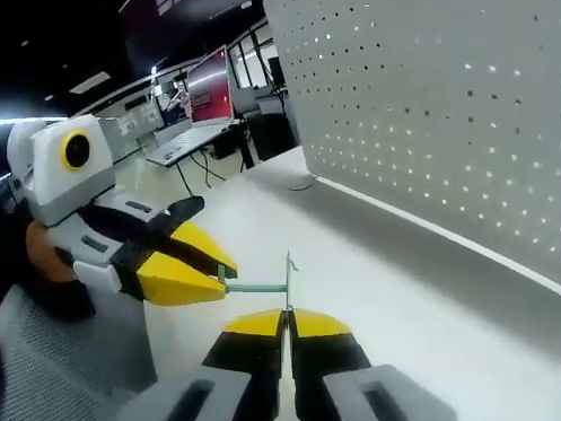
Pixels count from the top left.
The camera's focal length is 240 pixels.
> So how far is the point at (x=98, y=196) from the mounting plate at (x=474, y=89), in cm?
About 33.5 cm, straight-line.
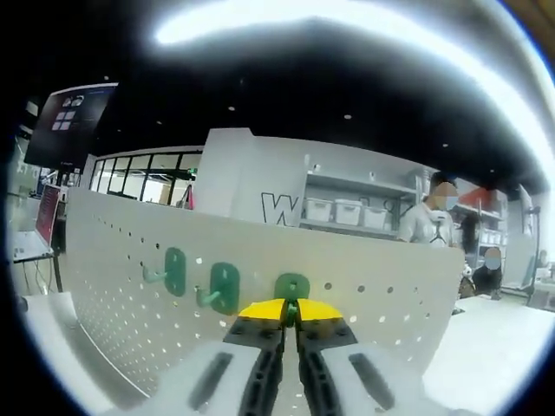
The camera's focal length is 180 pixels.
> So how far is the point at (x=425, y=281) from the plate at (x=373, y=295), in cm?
About 5.2 cm, straight-line.
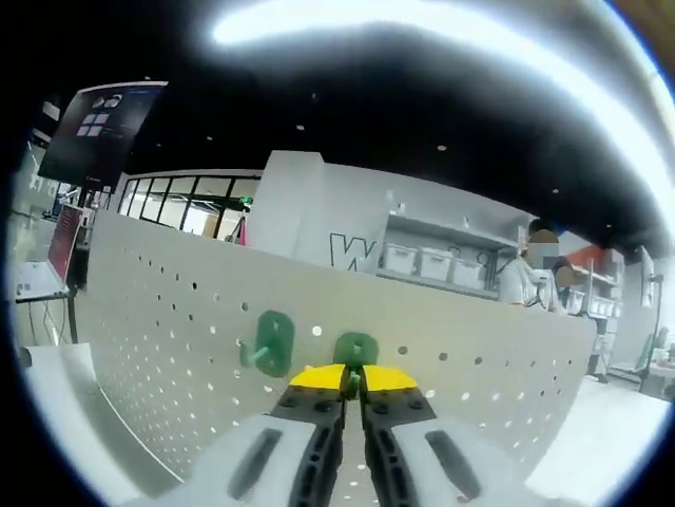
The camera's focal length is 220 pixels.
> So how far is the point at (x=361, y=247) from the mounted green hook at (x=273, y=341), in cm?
About 249.5 cm, straight-line.
